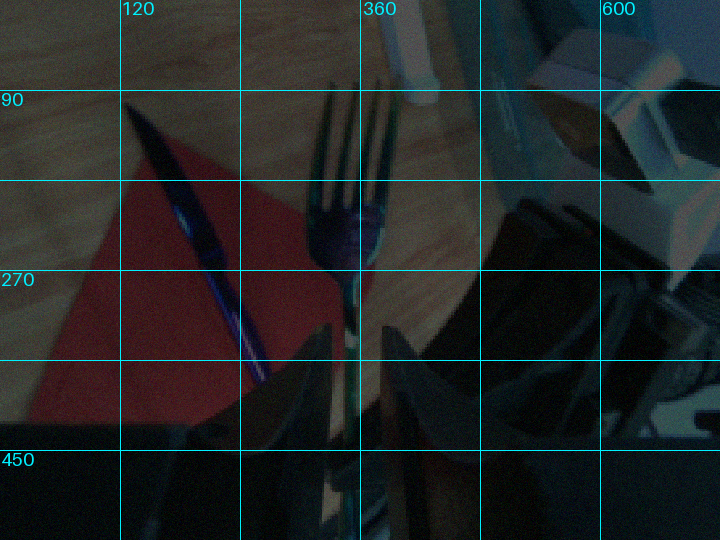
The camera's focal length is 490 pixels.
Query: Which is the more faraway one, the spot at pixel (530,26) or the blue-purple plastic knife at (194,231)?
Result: the spot at pixel (530,26)
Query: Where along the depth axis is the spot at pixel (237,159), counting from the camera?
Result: 34.3 cm
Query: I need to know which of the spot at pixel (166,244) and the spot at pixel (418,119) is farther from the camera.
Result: the spot at pixel (418,119)
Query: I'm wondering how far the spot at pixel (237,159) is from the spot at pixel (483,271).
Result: 22.3 cm
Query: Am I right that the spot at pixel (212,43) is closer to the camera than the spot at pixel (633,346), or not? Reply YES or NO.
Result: NO
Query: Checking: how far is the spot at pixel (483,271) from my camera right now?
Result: 18.2 cm
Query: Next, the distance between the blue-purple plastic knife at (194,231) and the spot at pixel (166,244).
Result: 1.9 cm
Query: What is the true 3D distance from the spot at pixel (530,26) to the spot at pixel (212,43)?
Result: 34.8 cm
